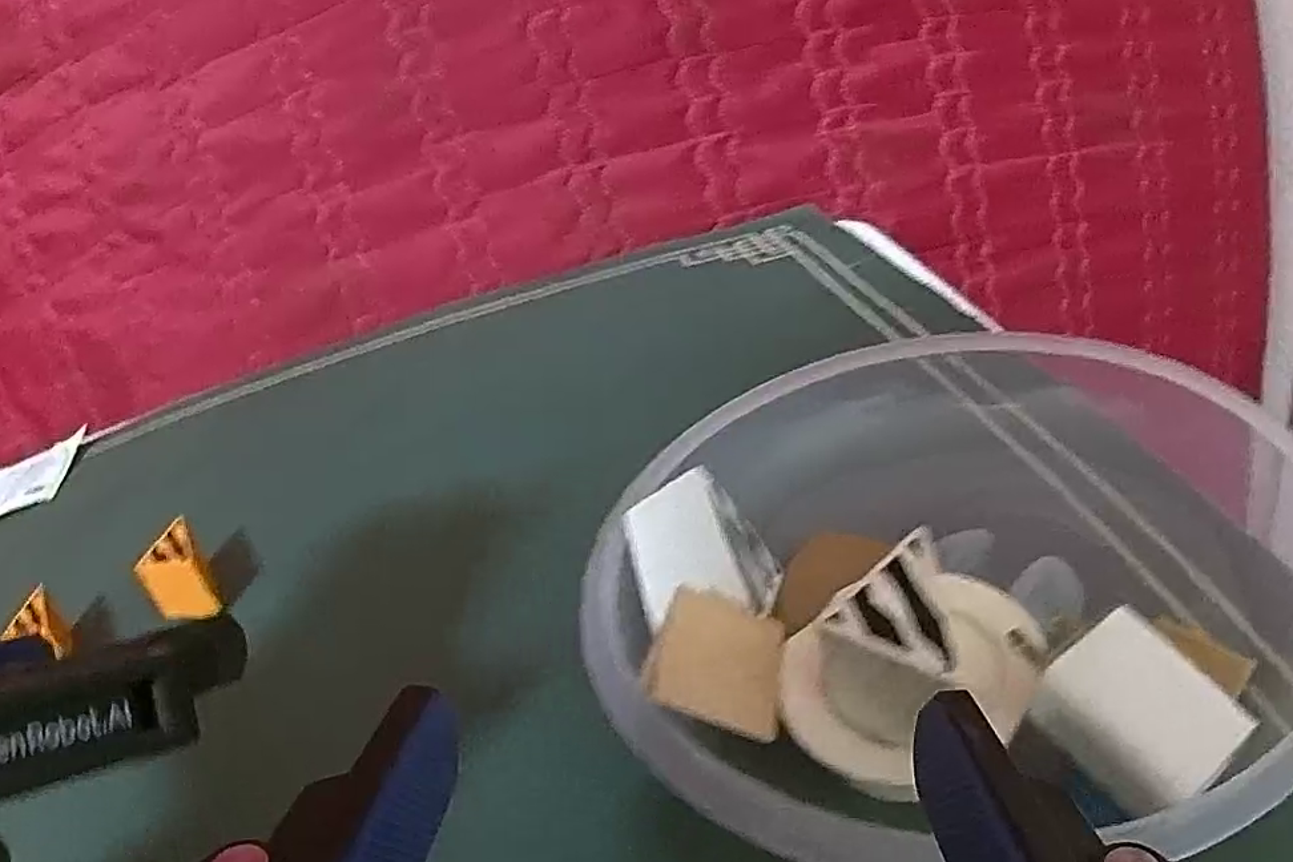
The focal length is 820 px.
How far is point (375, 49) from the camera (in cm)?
51.8
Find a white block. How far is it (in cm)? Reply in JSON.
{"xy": [1147, 725], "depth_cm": 13.9}
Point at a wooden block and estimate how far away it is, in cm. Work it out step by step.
Position in the image: (712, 665)
Edges: (656, 638), (779, 682)
Size in pixels = sqrt((779 - 656)**2 + (682 - 638)**2) = 131 px
Real size ~ 3.2 cm
Depth = focal length * real size / size in pixels = 820 * 3.2 / 131 = 20.0 cm
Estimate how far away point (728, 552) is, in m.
0.221
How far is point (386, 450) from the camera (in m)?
0.414
